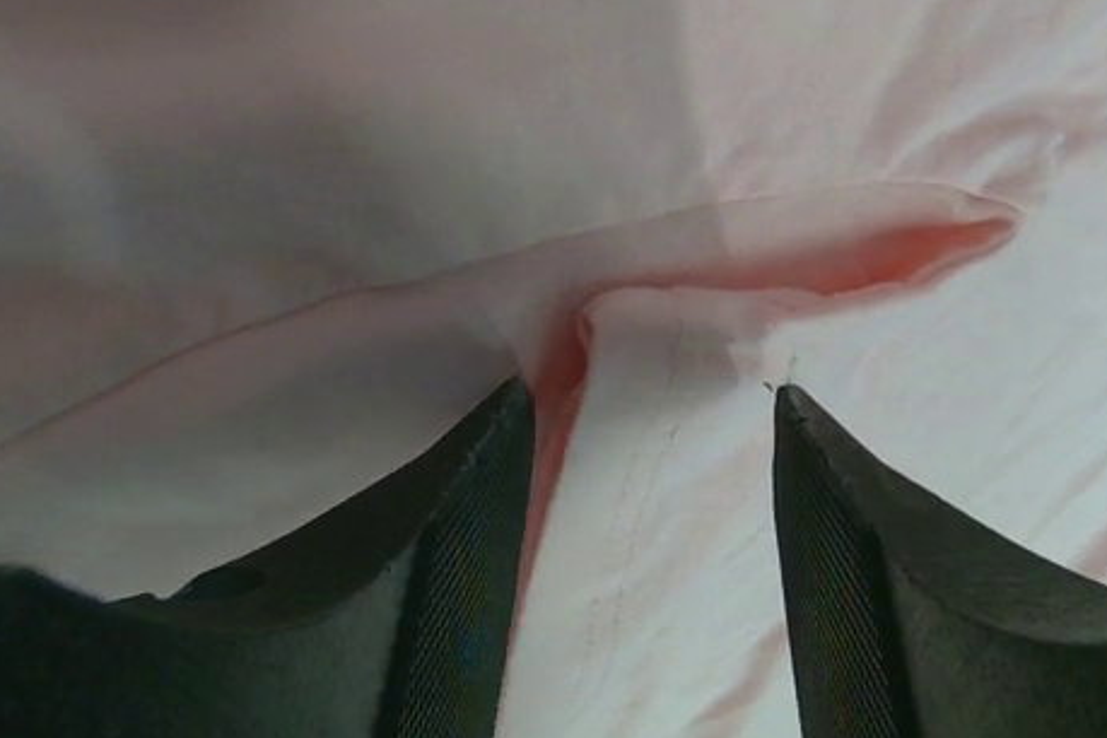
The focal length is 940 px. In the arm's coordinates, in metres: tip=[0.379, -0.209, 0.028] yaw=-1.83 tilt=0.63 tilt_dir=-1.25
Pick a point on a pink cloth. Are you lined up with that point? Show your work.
Pink cloth: pixel (934, 63)
Going straight down, the gripper lands at: (607, 370)
Offset right in the image ≈ 0.066 m
Offset up in the image ≈ 0.042 m
Image right, in the arm's axes = (cos(yaw), sin(yaw)) = (cos(-1.83), sin(-1.83)) = (-0.256, -0.967)
Image up, in the arm's axes = (-sin(yaw), cos(yaw)) = (0.967, -0.256)
Move = offset right × image right + offset up × image up = 0.066 × (-0.256, -0.967) + 0.042 × (0.967, -0.256) = (0.024, -0.075) m
Goal = tip + move = (0.379, -0.209) + (0.024, -0.075) = (0.403, -0.284) m
Length of the move = √(0.024² + (-0.075)²) = 0.079 m
Lined up (within 0.02 m)? 0.079 ≥ 0.02, so no
